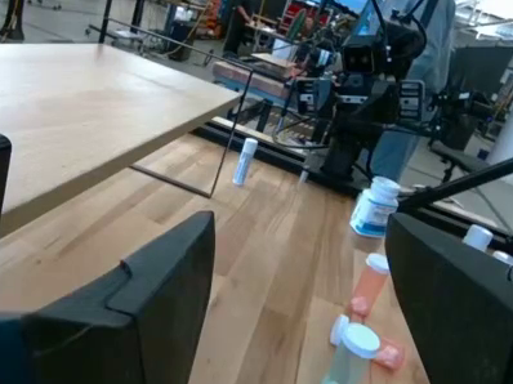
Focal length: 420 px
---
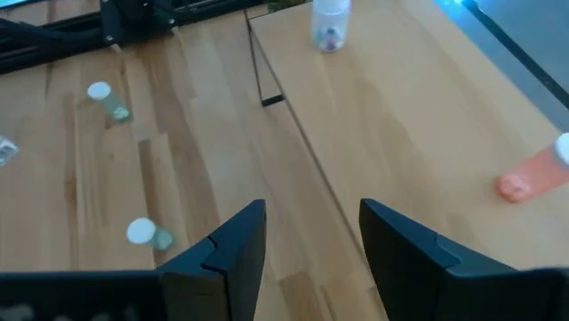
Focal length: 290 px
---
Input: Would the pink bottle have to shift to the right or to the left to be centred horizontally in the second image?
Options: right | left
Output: left
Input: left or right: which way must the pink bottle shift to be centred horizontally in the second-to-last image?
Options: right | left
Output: left
